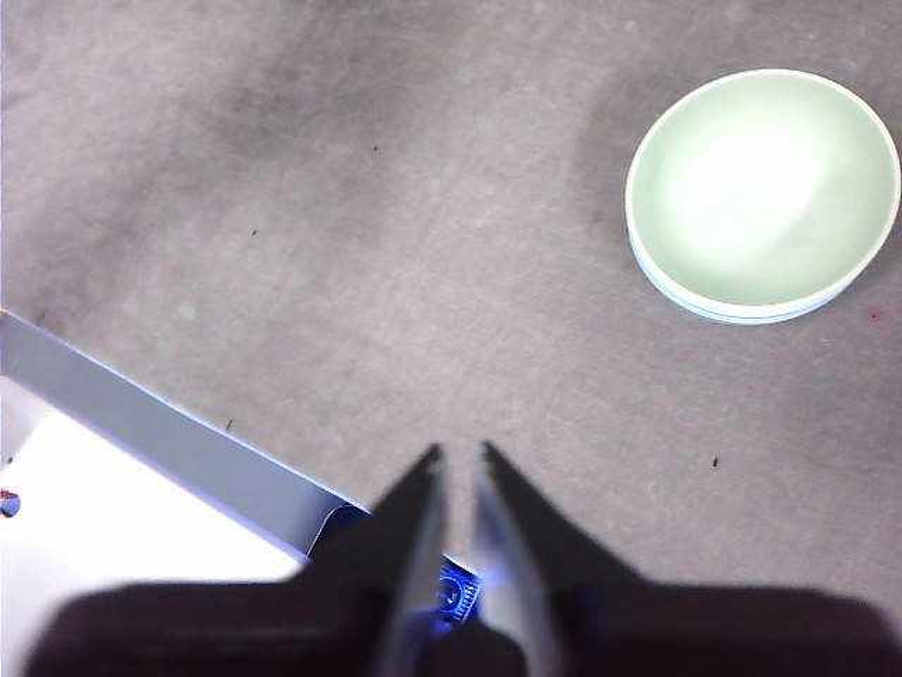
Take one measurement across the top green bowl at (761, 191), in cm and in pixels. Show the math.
True size ≈ 14.0 cm
Opposite edges: (763, 69), (763, 323)
Size in pixels = 323 − 69 = 254 px
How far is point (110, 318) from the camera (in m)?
0.535
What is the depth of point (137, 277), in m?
0.539
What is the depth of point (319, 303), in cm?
49.1
